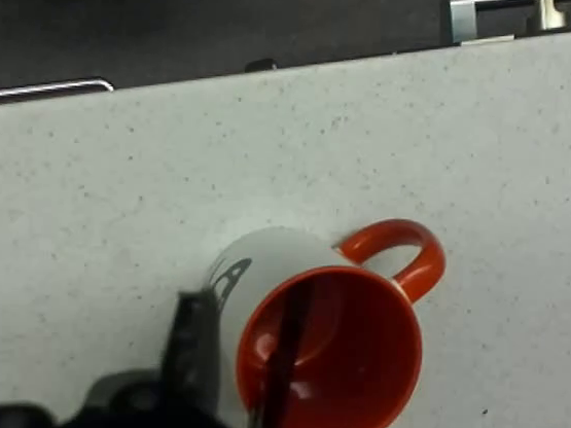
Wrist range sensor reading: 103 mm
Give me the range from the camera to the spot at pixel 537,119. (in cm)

approx. 44.2 cm

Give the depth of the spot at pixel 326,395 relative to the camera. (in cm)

approx. 37.4 cm

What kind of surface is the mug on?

It is on a pale, speckled countertop.

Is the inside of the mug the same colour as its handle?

Yes, both are red-orange.

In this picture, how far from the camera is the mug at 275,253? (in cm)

approx. 35.7 cm

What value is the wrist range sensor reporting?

103 mm

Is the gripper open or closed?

Open

